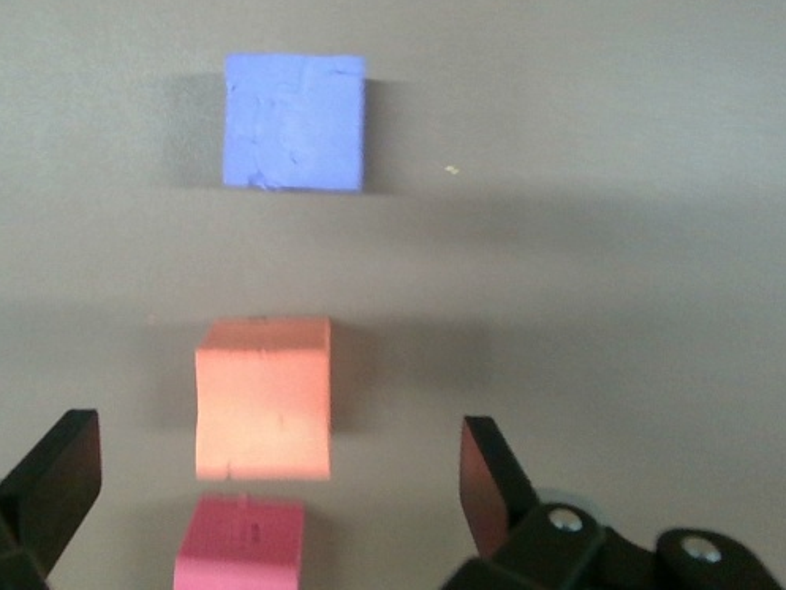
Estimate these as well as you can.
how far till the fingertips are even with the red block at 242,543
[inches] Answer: 5.4 inches
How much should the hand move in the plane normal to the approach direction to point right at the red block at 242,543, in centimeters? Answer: left by 2.9 centimeters, down by 11.7 centimeters
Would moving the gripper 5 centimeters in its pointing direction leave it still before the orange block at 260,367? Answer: yep
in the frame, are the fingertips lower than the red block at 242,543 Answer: nope
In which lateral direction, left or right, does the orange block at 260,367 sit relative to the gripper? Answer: left
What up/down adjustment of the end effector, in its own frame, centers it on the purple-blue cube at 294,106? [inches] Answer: up by 4.0 inches
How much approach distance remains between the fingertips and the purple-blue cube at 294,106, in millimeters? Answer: 118 millimeters
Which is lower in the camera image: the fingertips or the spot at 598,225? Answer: the fingertips
